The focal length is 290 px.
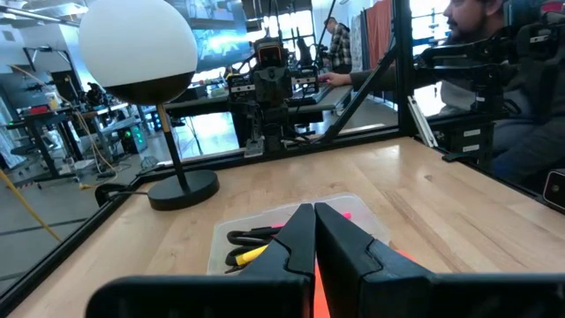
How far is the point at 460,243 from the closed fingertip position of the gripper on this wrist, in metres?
0.314

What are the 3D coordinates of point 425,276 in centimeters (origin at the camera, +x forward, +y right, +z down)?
(3.7, 1.9, 1.5)

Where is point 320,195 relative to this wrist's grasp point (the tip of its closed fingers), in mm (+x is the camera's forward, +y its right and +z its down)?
(426, 57, 44)

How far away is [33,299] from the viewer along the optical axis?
0.390 m

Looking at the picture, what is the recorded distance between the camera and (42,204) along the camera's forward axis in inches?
126.30

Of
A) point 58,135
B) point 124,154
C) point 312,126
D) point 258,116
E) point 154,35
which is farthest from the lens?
point 124,154

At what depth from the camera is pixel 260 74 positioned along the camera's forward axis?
560 millimetres

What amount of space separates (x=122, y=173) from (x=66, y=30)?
256.5cm

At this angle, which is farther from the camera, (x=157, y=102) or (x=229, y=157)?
(x=229, y=157)

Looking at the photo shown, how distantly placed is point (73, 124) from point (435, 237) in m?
4.560

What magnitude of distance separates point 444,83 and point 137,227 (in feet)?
2.928

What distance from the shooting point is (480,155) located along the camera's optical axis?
0.787 metres

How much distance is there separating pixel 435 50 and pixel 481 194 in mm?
486

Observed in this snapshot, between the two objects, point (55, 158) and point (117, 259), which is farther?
point (55, 158)

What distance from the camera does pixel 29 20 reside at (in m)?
3.931

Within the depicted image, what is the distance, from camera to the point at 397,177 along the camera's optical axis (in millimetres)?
541

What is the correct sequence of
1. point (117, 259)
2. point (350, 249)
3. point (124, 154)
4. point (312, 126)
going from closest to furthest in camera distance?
point (350, 249)
point (117, 259)
point (312, 126)
point (124, 154)

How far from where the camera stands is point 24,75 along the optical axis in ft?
12.086

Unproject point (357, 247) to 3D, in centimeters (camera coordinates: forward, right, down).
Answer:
(7.0, 1.8, 2.1)

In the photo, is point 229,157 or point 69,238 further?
point 229,157

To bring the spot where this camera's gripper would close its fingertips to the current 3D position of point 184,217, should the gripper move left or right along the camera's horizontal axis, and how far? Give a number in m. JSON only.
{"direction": "left", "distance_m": 0.201}

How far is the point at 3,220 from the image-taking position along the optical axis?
9.817 ft

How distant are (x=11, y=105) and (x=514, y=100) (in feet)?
16.359

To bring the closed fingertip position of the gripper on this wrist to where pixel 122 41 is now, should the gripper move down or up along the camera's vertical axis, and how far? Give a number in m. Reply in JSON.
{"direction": "up", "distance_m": 0.223}

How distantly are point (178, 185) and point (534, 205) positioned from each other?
62.4 cm

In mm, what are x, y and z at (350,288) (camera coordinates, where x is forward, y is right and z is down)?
(67, 15, 30)

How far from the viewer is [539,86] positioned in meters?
0.733
